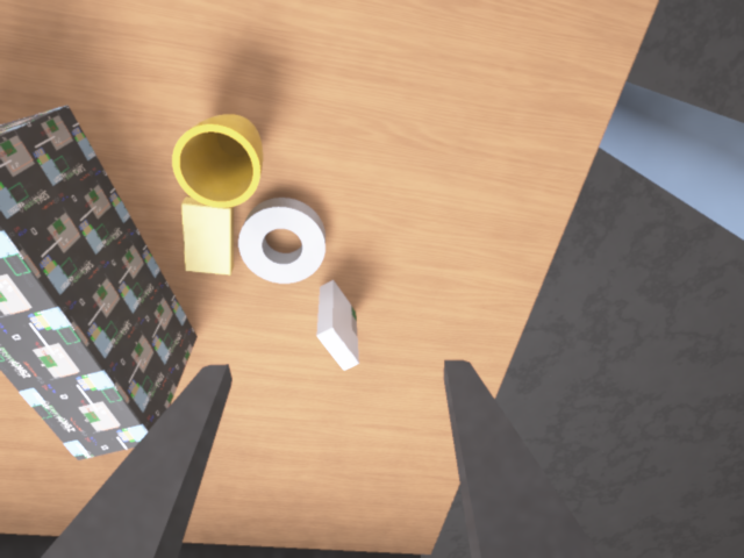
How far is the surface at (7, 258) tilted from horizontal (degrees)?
0°

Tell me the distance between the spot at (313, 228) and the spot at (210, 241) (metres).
0.081 m

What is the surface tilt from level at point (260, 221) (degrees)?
0°

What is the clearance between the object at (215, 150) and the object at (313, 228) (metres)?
0.030 m

